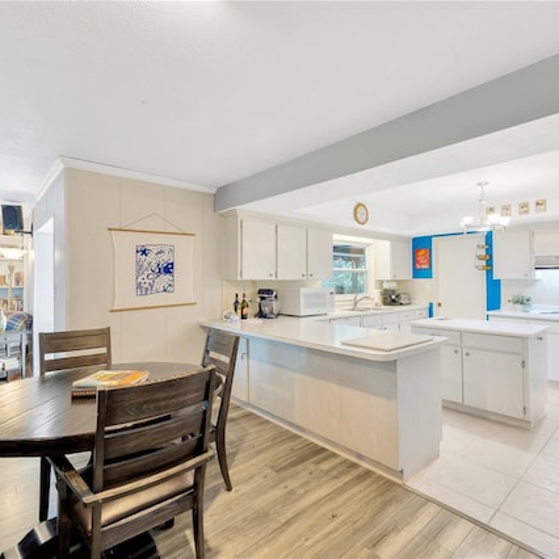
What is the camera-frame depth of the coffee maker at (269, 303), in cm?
418.0
